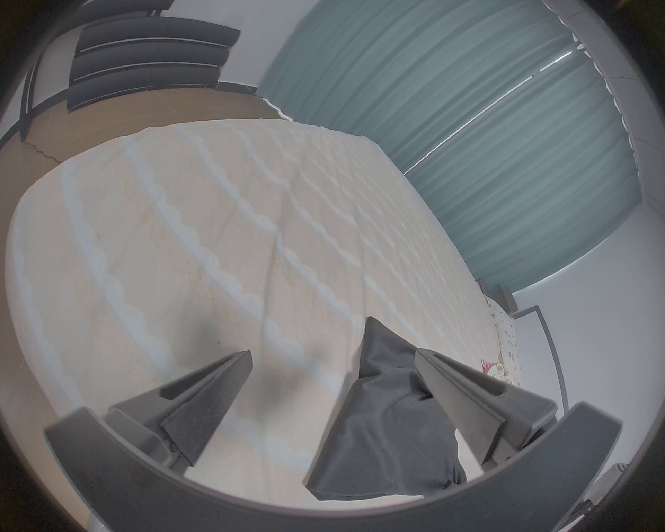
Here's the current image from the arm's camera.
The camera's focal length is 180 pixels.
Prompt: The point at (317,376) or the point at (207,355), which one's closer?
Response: The point at (207,355), I think.

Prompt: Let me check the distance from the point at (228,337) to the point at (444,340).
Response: It's about 43.9cm.

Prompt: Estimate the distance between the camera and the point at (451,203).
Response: Close to 128.7cm.

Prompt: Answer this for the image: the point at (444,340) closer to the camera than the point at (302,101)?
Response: yes

